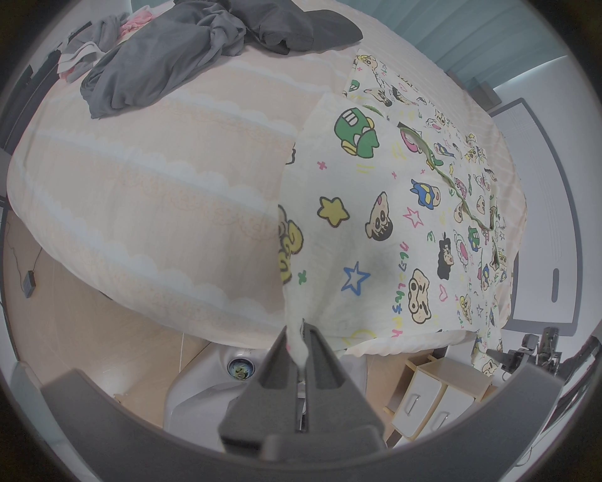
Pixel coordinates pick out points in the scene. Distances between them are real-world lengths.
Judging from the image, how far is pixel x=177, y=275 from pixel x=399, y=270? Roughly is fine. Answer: approx. 7 inches
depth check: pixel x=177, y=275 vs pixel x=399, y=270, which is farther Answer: pixel x=399, y=270
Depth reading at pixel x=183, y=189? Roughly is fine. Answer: approx. 4 inches
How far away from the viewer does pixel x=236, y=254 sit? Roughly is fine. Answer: approx. 4 inches
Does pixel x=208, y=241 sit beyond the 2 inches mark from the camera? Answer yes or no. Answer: yes
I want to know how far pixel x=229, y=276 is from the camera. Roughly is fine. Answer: approx. 4 inches
